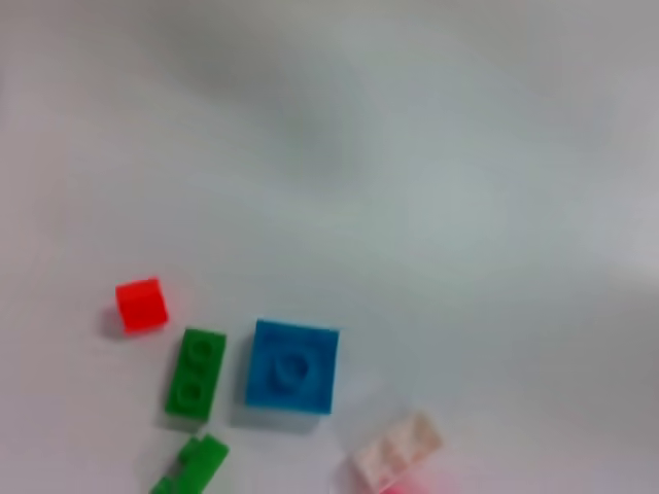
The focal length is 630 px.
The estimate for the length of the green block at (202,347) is 3.1 centimeters.
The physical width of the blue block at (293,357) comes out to 3.1 centimeters.
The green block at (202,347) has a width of 1.5 centimeters.
